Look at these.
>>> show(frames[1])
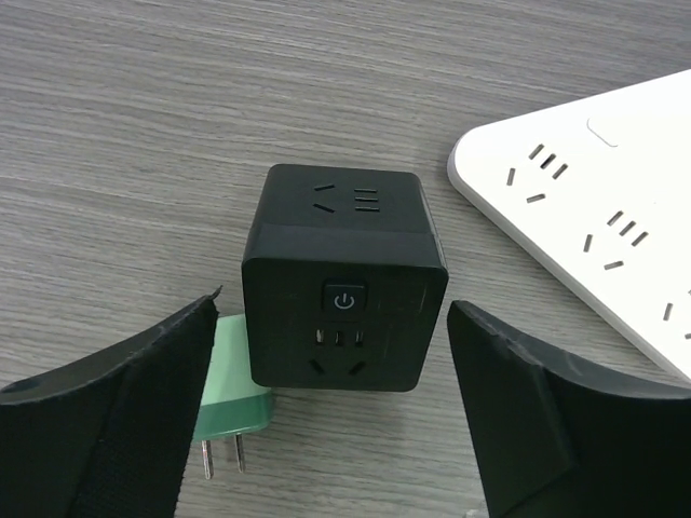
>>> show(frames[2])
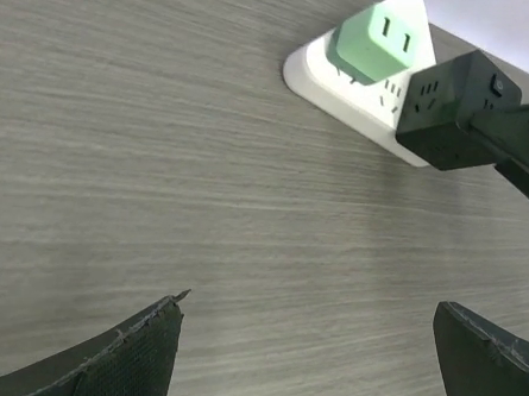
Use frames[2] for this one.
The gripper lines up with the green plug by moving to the right.
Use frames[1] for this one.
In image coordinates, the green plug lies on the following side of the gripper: left.
